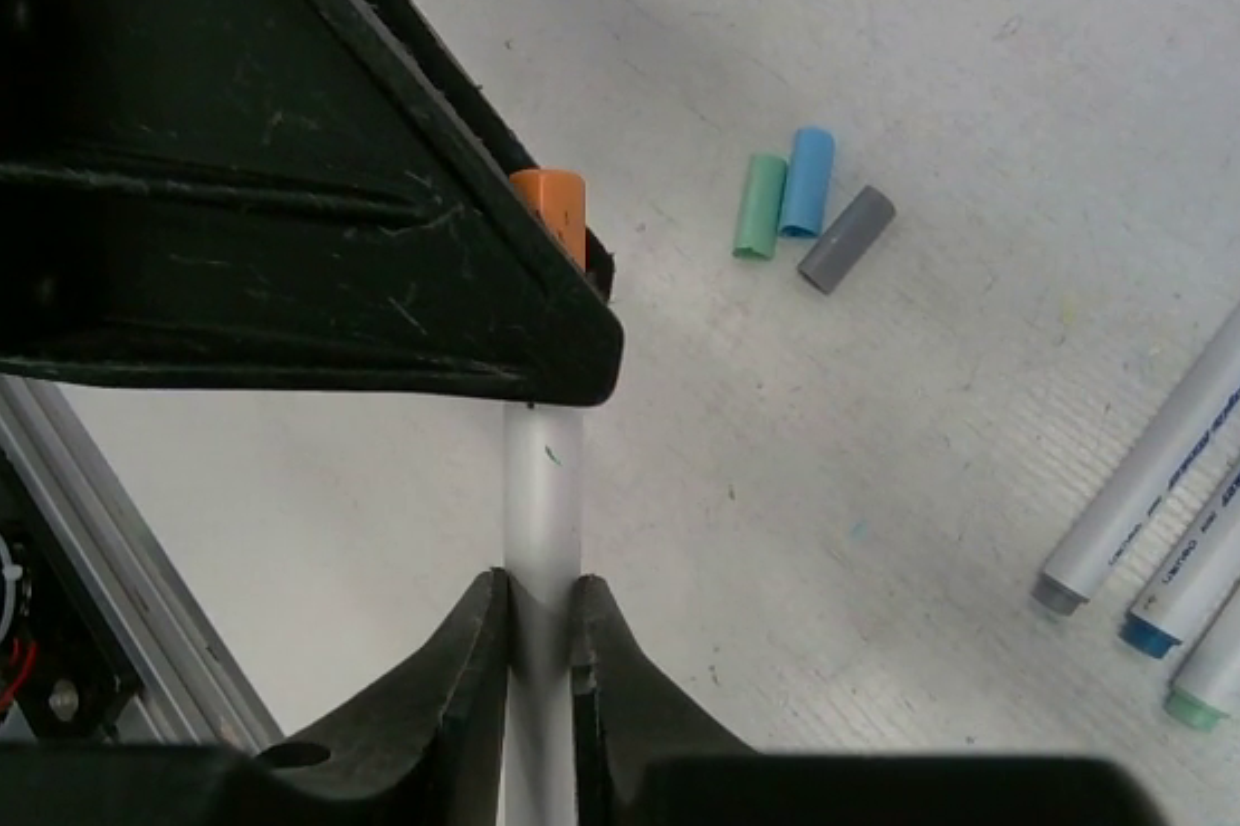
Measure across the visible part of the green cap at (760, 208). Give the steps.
Actual span ≈ 3.2 cm
Edges: (752, 257), (770, 154)
Span in the image = √((770 − 752)² + (257 − 154)²) = 105 px
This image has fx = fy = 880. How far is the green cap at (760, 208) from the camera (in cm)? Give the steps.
Distance = focal length × actual span / span in the image = 880 × 3.2 / 105 = 26.8 cm
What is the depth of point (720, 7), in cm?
28.3
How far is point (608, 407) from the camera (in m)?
0.296
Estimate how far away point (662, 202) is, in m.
0.290
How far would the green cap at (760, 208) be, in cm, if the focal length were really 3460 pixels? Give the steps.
Distance = focal length × actual span / span in the image = 3460 × 3.2 / 105 = 105.4 cm
